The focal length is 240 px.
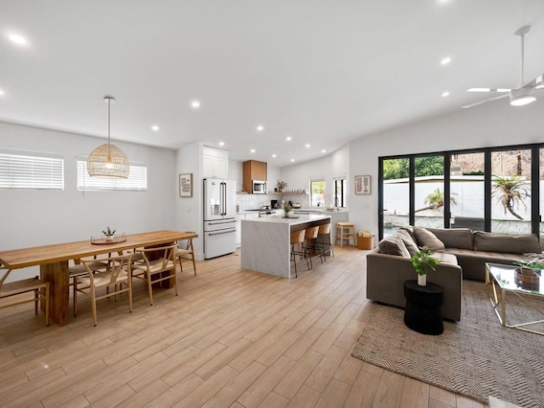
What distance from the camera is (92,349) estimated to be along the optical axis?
2.21 metres

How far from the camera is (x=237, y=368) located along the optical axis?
1952 millimetres

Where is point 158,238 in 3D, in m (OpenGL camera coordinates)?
(-1.75, -0.52, -3.66)

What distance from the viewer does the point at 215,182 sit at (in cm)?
552

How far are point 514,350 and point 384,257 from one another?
134 centimetres

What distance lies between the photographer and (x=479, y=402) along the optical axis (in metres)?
1.62

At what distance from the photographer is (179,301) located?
10.7ft

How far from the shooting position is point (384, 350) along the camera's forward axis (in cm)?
217

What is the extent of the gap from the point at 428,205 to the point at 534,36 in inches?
146

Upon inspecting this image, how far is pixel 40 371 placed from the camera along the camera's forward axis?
1.92 metres

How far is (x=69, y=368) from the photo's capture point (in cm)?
195

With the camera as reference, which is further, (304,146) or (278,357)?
(304,146)

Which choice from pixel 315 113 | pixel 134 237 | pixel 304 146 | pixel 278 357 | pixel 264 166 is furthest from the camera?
pixel 264 166

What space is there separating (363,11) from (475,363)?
3.22 meters

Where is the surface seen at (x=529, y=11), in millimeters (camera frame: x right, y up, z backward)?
(2740, 2059, -2570)

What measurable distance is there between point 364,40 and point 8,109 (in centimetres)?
464

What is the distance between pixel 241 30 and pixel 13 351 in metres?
3.64

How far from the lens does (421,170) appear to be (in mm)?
6070

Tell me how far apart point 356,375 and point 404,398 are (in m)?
0.33

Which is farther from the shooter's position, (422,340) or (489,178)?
(489,178)

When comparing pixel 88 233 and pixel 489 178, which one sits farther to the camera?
pixel 489 178

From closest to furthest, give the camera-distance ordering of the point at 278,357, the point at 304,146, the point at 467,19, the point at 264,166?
1. the point at 278,357
2. the point at 467,19
3. the point at 304,146
4. the point at 264,166

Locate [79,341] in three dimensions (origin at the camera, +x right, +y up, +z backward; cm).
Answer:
(-190, -136, -234)
